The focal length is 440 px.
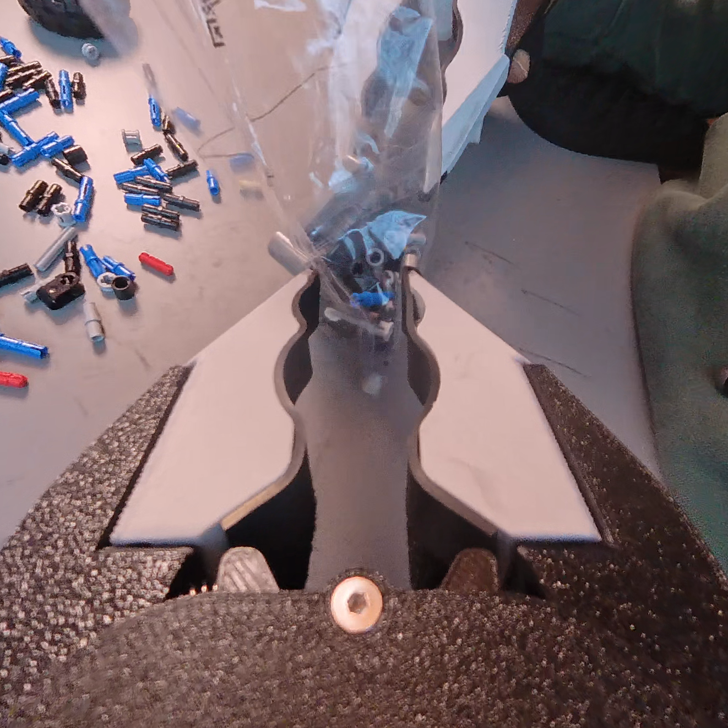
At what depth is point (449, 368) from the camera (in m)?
0.096

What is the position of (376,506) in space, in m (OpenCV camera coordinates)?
(0.005, 0.054, 0.176)

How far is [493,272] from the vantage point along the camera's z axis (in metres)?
0.240

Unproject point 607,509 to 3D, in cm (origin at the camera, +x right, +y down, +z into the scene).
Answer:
(3.7, 2.2, 6.9)

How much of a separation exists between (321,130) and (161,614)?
112 mm

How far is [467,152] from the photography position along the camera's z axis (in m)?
0.279

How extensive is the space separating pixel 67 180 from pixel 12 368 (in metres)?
0.096

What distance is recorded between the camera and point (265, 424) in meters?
0.083

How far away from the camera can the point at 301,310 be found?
4.60 inches

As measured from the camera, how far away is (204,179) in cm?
22.1

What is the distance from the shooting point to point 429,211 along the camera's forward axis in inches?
6.11

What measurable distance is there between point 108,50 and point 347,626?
0.317m

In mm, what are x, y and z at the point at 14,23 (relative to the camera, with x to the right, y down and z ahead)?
(-195, -191, 233)

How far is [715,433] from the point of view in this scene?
0.644 feet

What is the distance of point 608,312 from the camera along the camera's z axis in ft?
0.815
